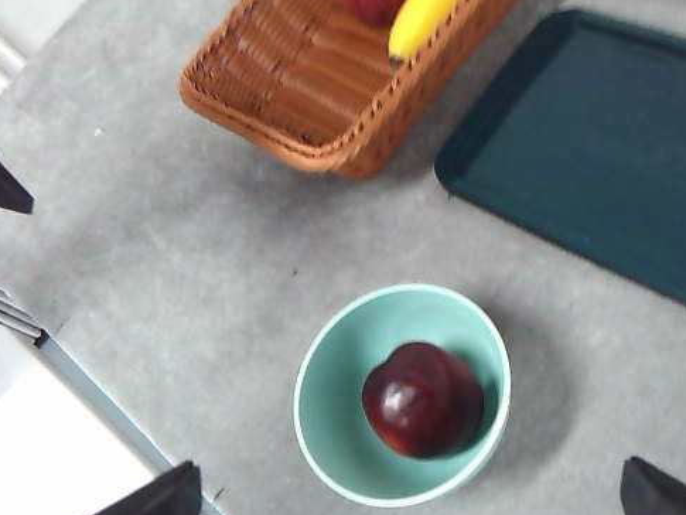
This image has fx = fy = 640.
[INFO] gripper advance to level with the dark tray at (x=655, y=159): 293 millimeters
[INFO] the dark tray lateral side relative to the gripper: Right
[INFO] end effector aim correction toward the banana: 7 millimeters to the right / 109 millimeters up
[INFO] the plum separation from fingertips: 196 millimeters
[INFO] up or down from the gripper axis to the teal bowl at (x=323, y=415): Down
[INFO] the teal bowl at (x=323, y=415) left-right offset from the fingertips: 52 millimeters to the left
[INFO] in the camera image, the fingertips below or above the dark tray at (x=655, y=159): Below
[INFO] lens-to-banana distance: 437 millimeters
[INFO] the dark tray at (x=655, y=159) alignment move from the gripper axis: 147 millimeters to the right / 26 millimeters up
